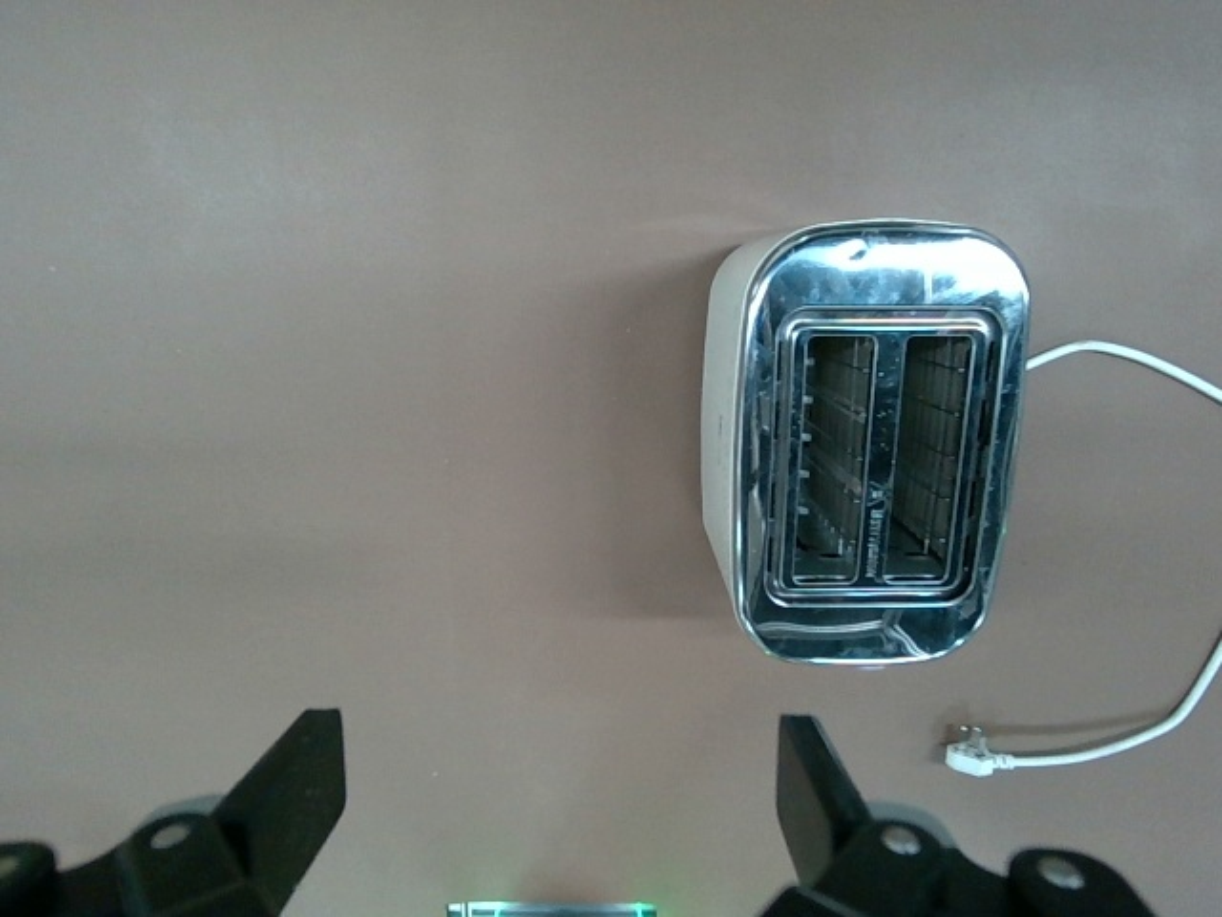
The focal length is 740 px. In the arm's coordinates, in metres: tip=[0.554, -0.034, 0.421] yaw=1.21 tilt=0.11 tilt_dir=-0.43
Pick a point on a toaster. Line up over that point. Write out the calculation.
Toaster: at (867, 440)
Spot straight below the gripper: (599, 418)
Offset right in the picture ≈ 0.149 m
Offset up in the picture ≈ 0.016 m (measured in the arm's xy plane; from this camera angle, the point appears below the landing spot)
Picture right, in the arm's axes = (cos(yaw), sin(yaw)) = (cos(1.21), sin(1.21)) = (0.353, 0.936)
Picture up, in the arm's axes = (-sin(yaw), cos(yaw)) = (-0.936, 0.353)
Move = offset right × picture right + offset up × picture up = 0.149 × (0.353, 0.936) + 0.016 × (-0.936, 0.353) = (0.038, 0.145) m
Target = tip + move = (0.554, -0.034) + (0.038, 0.145) = (0.592, 0.111) m
Distance to move = √(0.038² + 0.145²) = 0.150 m
Lined up to begin with (within 0.02 m)? 0.150 ≥ 0.02, so no
